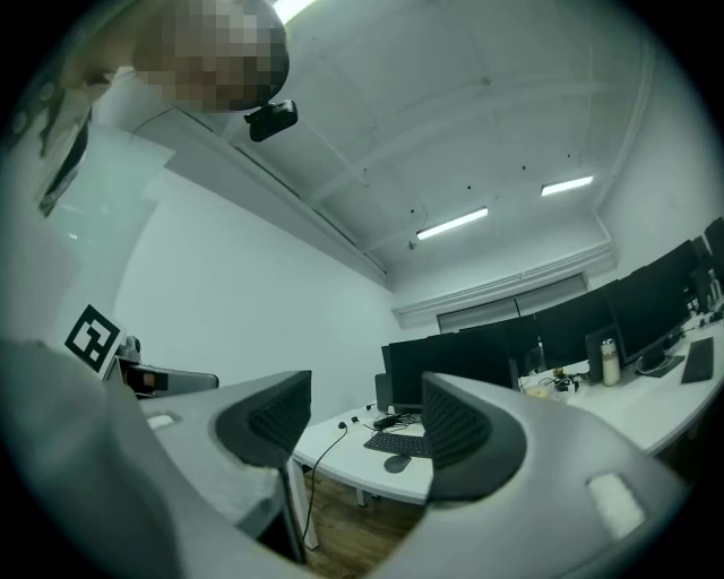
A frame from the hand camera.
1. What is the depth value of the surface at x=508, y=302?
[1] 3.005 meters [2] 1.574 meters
1
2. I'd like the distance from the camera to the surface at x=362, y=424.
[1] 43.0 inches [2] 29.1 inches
2
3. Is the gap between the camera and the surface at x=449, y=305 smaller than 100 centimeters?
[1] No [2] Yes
1
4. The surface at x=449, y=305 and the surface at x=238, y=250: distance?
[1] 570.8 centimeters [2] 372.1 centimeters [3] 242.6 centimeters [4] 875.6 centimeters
2
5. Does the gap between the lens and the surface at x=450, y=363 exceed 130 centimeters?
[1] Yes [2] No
2
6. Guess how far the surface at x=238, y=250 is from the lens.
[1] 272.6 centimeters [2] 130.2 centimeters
2
